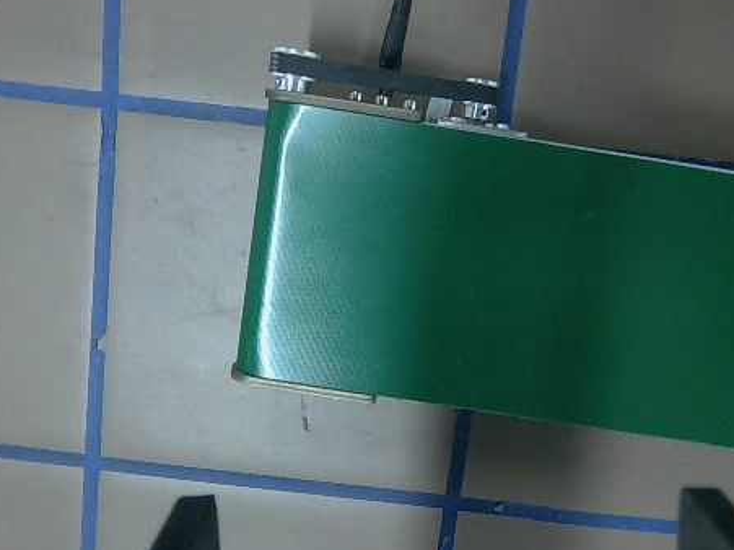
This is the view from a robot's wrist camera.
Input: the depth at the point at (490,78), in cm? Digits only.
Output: 45
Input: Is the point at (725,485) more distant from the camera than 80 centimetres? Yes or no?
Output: No
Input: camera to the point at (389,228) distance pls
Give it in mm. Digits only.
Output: 398
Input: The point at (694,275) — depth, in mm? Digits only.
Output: 396
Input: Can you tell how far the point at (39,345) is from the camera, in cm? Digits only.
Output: 50
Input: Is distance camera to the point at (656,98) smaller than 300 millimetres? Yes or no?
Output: No
